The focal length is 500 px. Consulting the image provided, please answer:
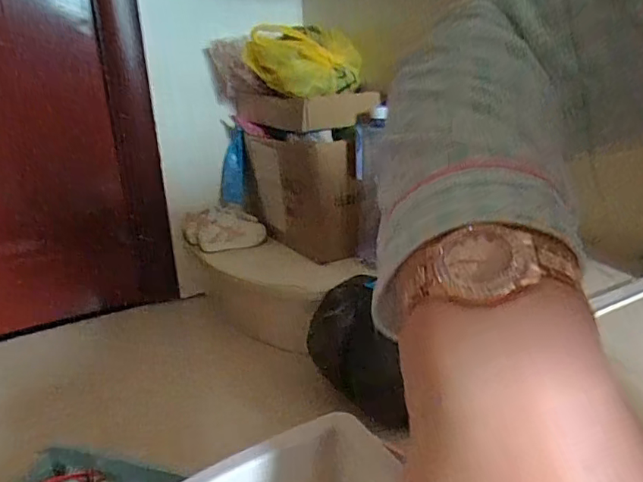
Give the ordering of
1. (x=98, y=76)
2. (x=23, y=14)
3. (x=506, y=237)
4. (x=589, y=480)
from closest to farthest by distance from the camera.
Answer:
1. (x=589, y=480)
2. (x=506, y=237)
3. (x=23, y=14)
4. (x=98, y=76)

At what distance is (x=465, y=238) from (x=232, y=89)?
896 mm

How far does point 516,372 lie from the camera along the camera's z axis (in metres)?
0.153

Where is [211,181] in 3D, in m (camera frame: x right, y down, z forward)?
(-0.283, -0.153, 1.288)

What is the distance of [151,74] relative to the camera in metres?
1.045

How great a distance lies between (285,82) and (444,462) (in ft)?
2.738

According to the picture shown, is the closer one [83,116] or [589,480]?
[589,480]

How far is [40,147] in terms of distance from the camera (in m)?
1.153

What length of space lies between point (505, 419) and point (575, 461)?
0.021 metres

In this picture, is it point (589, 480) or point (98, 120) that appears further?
point (98, 120)

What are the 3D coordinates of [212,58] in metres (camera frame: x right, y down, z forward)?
(-0.203, -0.340, 0.937)

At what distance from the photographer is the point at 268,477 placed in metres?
0.260

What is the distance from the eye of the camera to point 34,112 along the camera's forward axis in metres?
1.052

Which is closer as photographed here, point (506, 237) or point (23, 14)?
point (506, 237)

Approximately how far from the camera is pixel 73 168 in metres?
1.212

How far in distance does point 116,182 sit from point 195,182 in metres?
0.193

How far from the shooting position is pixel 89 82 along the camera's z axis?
1022mm

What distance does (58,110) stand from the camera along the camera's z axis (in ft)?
3.533

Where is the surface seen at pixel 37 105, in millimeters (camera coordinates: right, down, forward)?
(-585, -279, 1034)

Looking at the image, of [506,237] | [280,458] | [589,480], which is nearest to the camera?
[589,480]

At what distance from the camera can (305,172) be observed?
88.8 centimetres

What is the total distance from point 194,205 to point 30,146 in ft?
1.356

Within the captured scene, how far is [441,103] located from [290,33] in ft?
2.481
